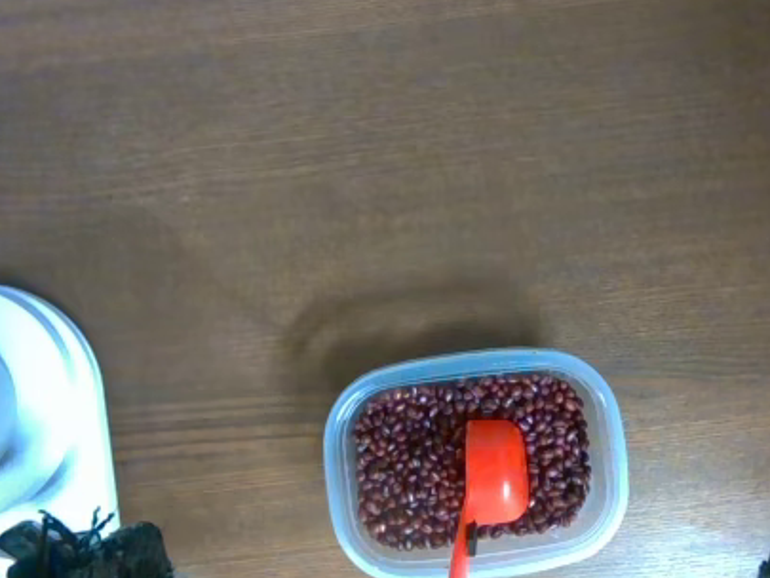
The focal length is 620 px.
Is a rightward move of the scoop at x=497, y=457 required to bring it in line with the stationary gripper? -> No.
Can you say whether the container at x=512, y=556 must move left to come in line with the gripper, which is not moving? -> Yes.
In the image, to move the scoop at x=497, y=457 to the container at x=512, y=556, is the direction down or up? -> Down.
